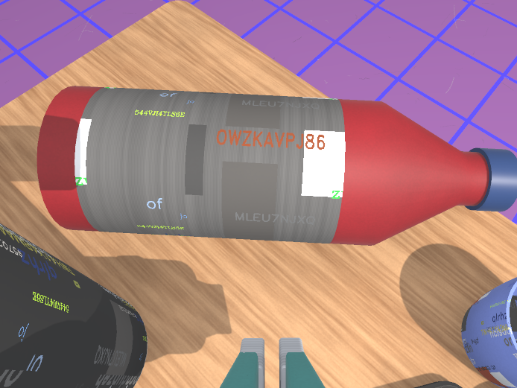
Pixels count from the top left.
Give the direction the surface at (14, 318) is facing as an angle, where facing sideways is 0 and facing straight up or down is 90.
0 deg
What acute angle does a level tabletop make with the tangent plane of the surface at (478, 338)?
86 deg
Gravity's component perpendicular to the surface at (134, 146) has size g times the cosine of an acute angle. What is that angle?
18 deg
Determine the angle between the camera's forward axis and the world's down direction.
26 deg
